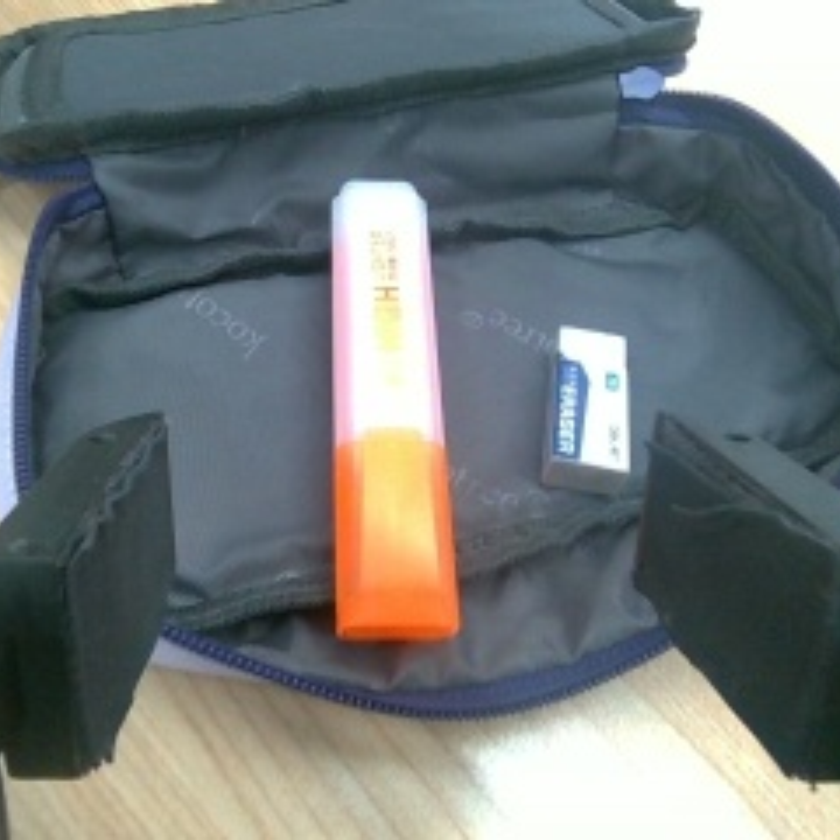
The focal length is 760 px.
Do you know how wide the orange highlighter is?

2.3 cm.

What depth would a depth sensor at the camera report for the orange highlighter?
Options: 16.6 cm | 6.7 cm | 10.5 cm | 4.2 cm

16.6 cm

